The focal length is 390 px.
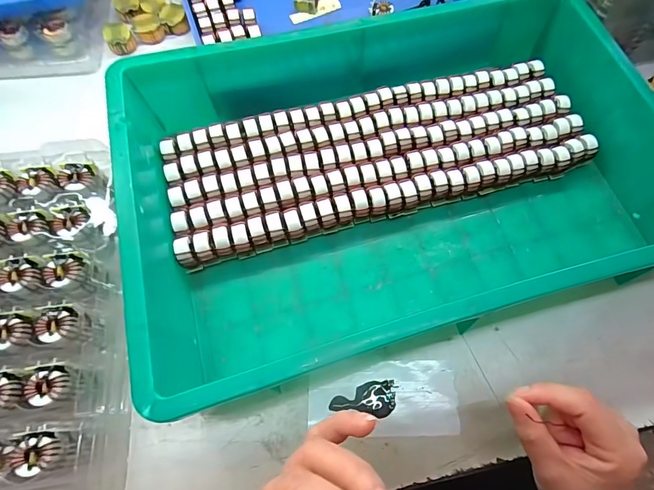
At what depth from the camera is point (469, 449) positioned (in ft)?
0.90

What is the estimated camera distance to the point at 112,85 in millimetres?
334

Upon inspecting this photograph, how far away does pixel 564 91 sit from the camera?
38.7cm

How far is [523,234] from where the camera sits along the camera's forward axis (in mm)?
342

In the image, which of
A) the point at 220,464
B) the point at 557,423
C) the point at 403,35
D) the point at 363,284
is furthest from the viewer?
the point at 403,35

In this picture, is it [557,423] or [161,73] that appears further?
[161,73]

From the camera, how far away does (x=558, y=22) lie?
1.241 ft

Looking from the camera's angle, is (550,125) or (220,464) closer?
(220,464)

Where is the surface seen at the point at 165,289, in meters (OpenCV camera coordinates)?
(-0.115, 0.033, 0.291)

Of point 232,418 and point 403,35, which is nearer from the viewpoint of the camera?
point 232,418

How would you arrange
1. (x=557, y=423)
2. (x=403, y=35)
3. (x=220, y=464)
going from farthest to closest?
(x=403, y=35)
(x=220, y=464)
(x=557, y=423)

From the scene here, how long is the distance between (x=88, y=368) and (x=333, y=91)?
0.33m

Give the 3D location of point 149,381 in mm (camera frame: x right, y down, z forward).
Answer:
(-102, 81, 234)

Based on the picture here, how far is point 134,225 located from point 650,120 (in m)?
0.42

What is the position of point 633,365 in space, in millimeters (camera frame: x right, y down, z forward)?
(257, 101, 296)

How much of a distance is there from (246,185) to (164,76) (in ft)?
0.39

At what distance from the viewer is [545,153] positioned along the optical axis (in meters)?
0.35

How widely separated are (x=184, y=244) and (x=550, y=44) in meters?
0.42

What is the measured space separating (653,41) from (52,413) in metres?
0.67

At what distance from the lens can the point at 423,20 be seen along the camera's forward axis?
15.04 inches

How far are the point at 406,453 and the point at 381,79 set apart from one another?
35.8 centimetres

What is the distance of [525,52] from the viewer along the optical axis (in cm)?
41.5

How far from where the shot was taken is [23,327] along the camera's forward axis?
11.40 inches
